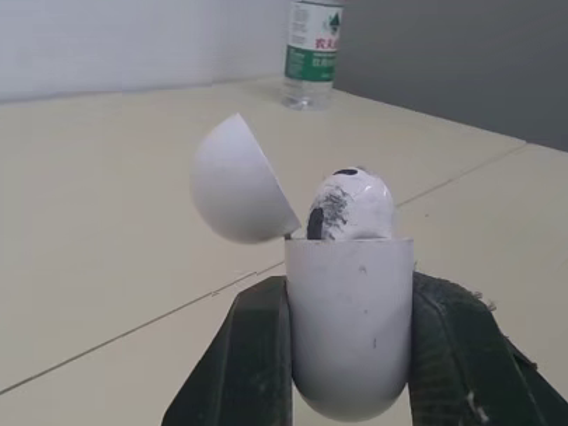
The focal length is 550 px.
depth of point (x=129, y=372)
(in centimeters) 23.1 centimeters.
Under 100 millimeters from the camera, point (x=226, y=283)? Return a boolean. False
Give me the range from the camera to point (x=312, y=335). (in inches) 3.1 inches.
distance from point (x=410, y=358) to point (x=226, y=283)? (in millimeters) 226 millimeters.
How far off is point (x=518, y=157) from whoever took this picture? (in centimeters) 60.6 centimeters.
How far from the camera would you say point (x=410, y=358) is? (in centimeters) 8.1 centimeters.
